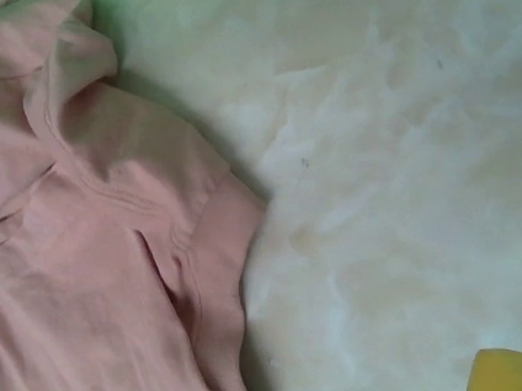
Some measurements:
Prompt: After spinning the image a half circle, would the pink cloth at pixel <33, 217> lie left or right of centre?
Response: right

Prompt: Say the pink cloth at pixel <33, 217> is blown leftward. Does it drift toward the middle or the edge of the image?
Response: the edge

